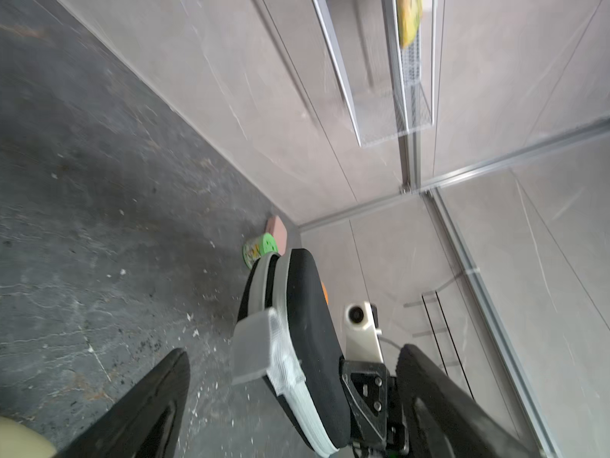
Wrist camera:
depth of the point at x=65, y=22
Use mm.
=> 300 mm
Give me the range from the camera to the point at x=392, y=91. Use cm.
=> 50.0 cm
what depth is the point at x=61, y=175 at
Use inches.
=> 10.0 in
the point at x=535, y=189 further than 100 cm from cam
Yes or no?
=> No
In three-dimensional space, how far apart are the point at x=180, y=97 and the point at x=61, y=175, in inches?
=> 10.5 in
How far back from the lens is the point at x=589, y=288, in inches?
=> 25.5 in
